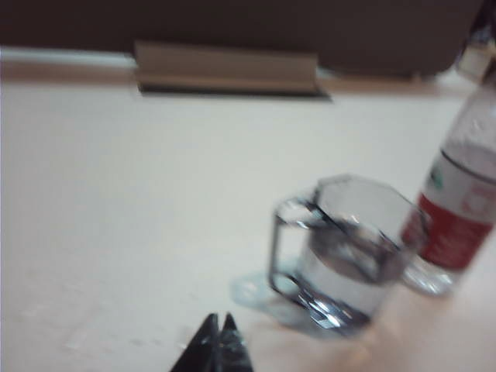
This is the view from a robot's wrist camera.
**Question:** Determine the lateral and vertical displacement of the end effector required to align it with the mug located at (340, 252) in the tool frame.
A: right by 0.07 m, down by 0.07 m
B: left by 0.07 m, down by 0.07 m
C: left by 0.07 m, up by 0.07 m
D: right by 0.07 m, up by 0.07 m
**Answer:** A

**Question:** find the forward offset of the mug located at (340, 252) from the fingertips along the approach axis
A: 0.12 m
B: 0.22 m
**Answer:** A

